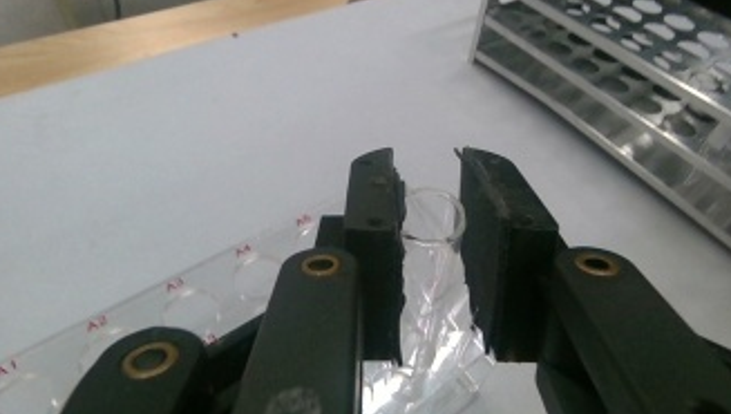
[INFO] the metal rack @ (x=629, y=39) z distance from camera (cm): 28.1
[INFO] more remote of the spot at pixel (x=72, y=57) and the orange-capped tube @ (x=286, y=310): not in frame
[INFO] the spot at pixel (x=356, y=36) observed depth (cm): 39.2
